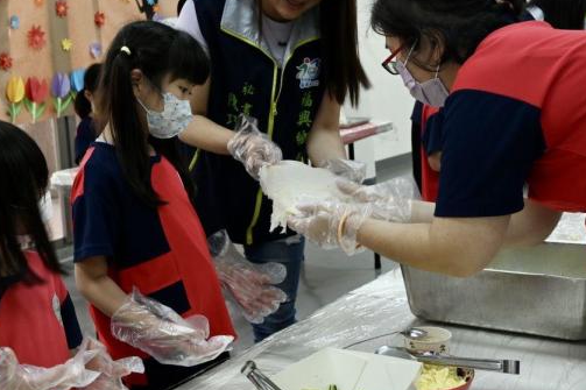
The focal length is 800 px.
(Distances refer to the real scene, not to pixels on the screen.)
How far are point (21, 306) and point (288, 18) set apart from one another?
0.89 meters

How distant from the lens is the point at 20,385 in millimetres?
1090

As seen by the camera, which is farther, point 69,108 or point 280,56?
point 69,108

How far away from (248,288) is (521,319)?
560 millimetres

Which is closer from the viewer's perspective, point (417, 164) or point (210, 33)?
point (210, 33)

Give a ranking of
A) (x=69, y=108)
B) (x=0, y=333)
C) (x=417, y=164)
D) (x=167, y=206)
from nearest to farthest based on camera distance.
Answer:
(x=0, y=333), (x=167, y=206), (x=417, y=164), (x=69, y=108)

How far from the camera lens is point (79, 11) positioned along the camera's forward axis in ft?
13.6

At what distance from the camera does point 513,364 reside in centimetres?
126

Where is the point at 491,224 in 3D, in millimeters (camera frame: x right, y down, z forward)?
(255, 36, 1071)

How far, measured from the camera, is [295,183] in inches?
57.0

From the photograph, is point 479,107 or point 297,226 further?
point 297,226

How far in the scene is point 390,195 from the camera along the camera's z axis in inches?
59.1

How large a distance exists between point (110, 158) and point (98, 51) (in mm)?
2925

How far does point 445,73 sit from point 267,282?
73 cm

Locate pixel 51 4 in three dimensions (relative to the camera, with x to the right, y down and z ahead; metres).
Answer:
(-1.23, -0.98, 3.97)

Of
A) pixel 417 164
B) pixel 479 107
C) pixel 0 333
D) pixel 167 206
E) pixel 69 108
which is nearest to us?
pixel 479 107

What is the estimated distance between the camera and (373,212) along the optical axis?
4.57ft

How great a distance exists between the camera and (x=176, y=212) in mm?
1612

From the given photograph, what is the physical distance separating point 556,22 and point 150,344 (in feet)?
6.49

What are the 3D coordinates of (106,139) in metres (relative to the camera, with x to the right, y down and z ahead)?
(-0.37, -0.11, 1.56)

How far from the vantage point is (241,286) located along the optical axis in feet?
5.66

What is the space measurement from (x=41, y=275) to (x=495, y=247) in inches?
29.5

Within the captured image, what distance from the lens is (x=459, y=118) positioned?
1.04m
